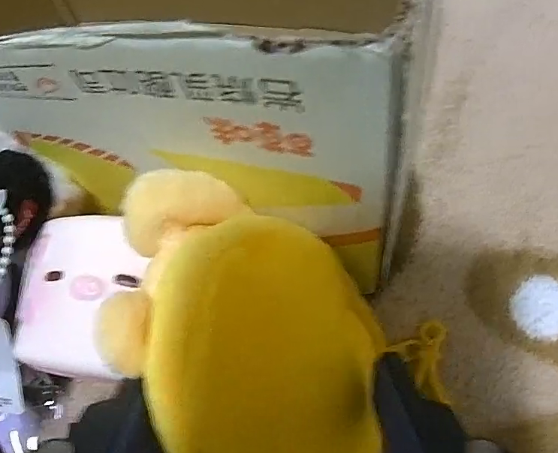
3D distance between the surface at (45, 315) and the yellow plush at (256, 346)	7.3 centimetres
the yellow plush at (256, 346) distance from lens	10.0 centimetres
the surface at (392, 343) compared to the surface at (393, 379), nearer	the surface at (393, 379)
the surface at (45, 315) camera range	12.9 centimetres
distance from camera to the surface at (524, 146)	18.8 centimetres
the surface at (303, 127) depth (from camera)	9.3 centimetres
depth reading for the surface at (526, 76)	21.0 centimetres
